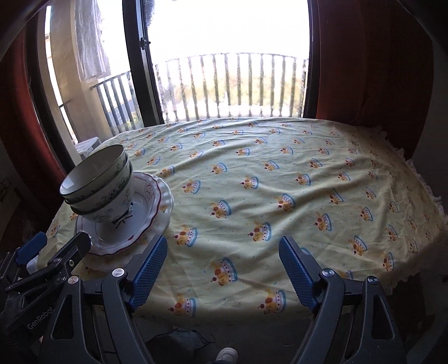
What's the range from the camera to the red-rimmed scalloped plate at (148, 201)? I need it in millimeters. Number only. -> 276
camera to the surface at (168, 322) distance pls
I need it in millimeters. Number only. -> 179
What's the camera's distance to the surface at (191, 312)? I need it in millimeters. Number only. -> 182
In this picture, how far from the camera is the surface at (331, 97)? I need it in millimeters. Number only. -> 521
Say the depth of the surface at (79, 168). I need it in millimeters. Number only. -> 225
